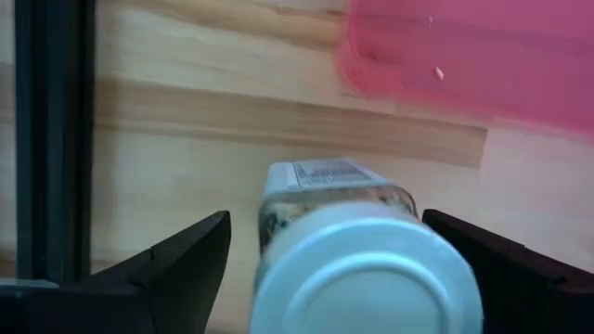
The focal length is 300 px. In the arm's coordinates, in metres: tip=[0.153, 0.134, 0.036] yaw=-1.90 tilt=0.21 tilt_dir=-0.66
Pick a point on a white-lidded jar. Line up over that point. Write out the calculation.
White-lidded jar: pixel (362, 274)
Where the gripper would land: (327, 222)
Gap right in the image ≈ -0.003 m
Gap up in the image ≈ 0.009 m (measured in the arm's xy plane; from this camera angle, the point appears below the landing spot)
Image right, in the arm's axes = (cos(yaw), sin(yaw)) = (cos(-1.90), sin(-1.90)) = (-0.323, -0.946)
Image up, in the arm's axes = (-sin(yaw), cos(yaw)) = (0.946, -0.323)
Move = gap right · image right + gap up · image up = -0.003 · (-0.323, -0.946) + 0.009 · (0.946, -0.323) = (0.009, 0.000) m
Goal = tip + move = (0.153, 0.134) + (0.009, 0.000) = (0.162, 0.134) m
Length of the move = √(0.009² + 0.000²) = 0.009 m
Lined up before moving (within 0.02 m)? 0.009 < 0.02, so yes
